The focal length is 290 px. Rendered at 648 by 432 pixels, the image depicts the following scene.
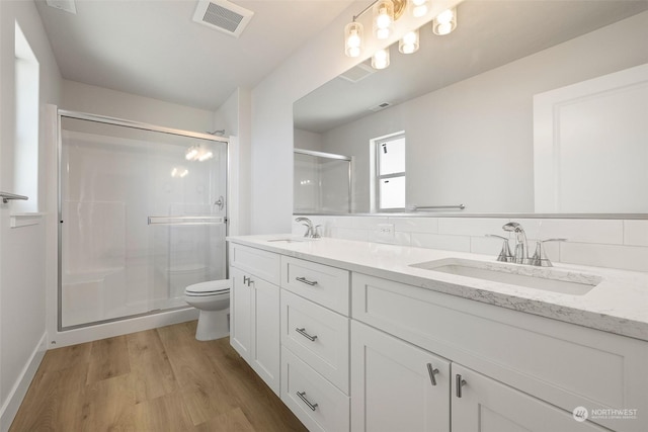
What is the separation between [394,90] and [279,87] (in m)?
1.31

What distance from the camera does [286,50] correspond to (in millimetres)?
2303

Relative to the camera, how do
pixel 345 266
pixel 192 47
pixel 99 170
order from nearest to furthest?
pixel 345 266
pixel 192 47
pixel 99 170

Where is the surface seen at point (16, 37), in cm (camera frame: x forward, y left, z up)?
(157, 169, 98)

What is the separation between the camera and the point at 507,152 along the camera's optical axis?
1112 mm

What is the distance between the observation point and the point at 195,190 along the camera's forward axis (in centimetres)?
303

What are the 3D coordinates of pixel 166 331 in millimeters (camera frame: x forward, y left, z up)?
(2432, 1339, -981)

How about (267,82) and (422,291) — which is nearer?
(422,291)

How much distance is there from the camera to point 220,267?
3.04 m

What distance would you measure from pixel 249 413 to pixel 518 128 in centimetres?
174

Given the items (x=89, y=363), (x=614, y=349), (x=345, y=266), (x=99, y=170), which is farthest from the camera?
(x=99, y=170)

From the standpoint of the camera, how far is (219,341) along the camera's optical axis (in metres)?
2.21

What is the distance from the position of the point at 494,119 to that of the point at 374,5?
1.00 m

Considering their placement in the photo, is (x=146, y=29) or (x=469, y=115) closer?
(x=469, y=115)

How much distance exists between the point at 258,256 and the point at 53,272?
5.75ft

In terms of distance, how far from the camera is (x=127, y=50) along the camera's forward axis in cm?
226

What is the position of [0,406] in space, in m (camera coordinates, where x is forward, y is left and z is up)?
(1.25, 1.41, -0.83)

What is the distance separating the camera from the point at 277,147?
2496 mm

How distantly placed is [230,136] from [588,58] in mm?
2834

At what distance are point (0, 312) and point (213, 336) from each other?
125cm

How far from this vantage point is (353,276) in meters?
0.97

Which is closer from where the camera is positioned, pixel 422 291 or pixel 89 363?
pixel 422 291

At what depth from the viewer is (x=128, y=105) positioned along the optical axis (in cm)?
308
